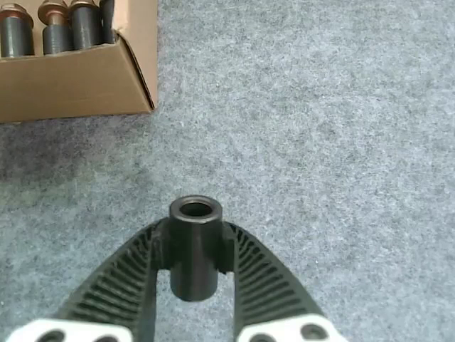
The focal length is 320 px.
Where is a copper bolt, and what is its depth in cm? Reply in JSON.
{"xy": [52, 11], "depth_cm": 18.8}
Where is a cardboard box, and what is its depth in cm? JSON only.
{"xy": [103, 80], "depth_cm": 16.2}
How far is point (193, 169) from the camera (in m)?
0.189
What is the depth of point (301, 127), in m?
0.198
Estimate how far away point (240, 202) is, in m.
0.183
